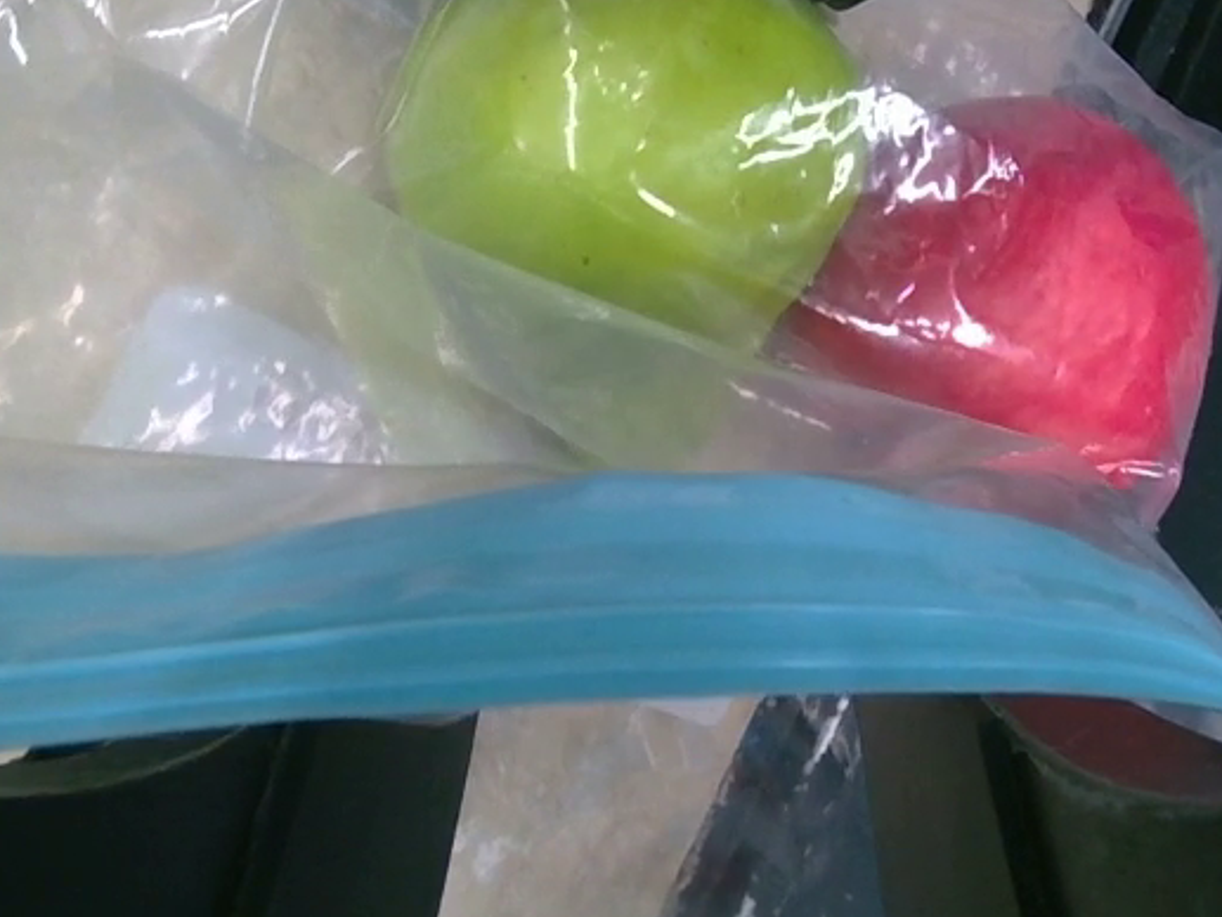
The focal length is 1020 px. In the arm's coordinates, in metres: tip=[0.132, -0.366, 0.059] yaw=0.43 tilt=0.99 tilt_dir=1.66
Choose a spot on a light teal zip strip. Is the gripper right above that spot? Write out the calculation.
Light teal zip strip: pixel (180, 641)
Spot straight below the gripper: (560, 524)
Gap right in the image ≈ -0.063 m
Gap up in the image ≈ -0.003 m
Image right, in the arm's axes = (cos(yaw), sin(yaw)) = (cos(0.43), sin(0.43)) = (0.909, 0.417)
Image up, in the arm's axes = (-sin(yaw), cos(yaw)) = (-0.417, 0.909)
Move = gap right * image right + gap up * image up = -0.063 * (0.909, 0.417) + (-0.003) * (-0.417, 0.909) = (-0.056, -0.029) m
Goal = tip + move = (0.132, -0.366) + (-0.056, -0.029) = (0.076, -0.395) m
Length of the move = sqrt((-0.056)^2 + (-0.029)^2) = 0.063 m
Lined up (within 0.02 m)? 0.063 >= 0.02, so no
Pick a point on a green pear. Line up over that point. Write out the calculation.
Green pear: pixel (627, 140)
Spot straight below the gripper: (560, 524)
Gap right in the image ≈ -0.010 m, after correcting for the viewing angle (in raw pixels, the point is right of the landing spot)
Gap up in the image ≈ 0.056 m
Image right, in the arm's axes = (cos(yaw), sin(yaw)) = (cos(0.43), sin(0.43)) = (0.909, 0.417)
Image up, in the arm's axes = (-sin(yaw), cos(yaw)) = (-0.417, 0.909)
Move = gap right * image right + gap up * image up = -0.010 * (0.909, 0.417) + 0.056 * (-0.417, 0.909) = (-0.032, 0.047) m
Goal = tip + move = (0.132, -0.366) + (-0.032, 0.047) = (0.100, -0.319) m
Length of the move = sqrt((-0.032)^2 + 0.047^2) = 0.057 m
Already lined up (within 0.02 m)? 0.057 >= 0.02, so no
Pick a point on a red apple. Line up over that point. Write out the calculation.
Red apple: pixel (1010, 298)
Spot straight below the gripper: (560, 524)
Gap right in the image ≈ 0.055 m
Gap up in the image ≈ 0.039 m
Image right, in the arm's axes = (cos(yaw), sin(yaw)) = (cos(0.43), sin(0.43)) = (0.909, 0.417)
Image up, in the arm's axes = (-sin(yaw), cos(yaw)) = (-0.417, 0.909)
Move = gap right * image right + gap up * image up = 0.055 * (0.909, 0.417) + 0.039 * (-0.417, 0.909) = (0.034, 0.058) m
Goal = tip + move = (0.132, -0.366) + (0.034, 0.058) = (0.166, -0.308) m
Length of the move = sqrt(0.034^2 + 0.058^2) = 0.067 m
Already lined up (within 0.02 m)? 0.067 >= 0.02, so no
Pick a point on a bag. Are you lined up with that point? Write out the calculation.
Bag: pixel (327, 334)
Spot straight below the gripper: (560, 524)
Gap right in the image ≈ -0.043 m
Gap up in the image ≈ 0.033 m
Image right, in the arm's axes = (cos(yaw), sin(yaw)) = (cos(0.43), sin(0.43)) = (0.909, 0.417)
Image up, in the arm's axes = (-sin(yaw), cos(yaw)) = (-0.417, 0.909)
Move = gap right * image right + gap up * image up = -0.043 * (0.909, 0.417) + 0.033 * (-0.417, 0.909) = (-0.053, 0.012) m
Goal = tip + move = (0.132, -0.366) + (-0.053, 0.012) = (0.079, -0.354) m
Length of the move = sqrt((-0.053)^2 + 0.012^2) = 0.054 m
Lined up (within 0.02 m)? 0.054 >= 0.02, so no
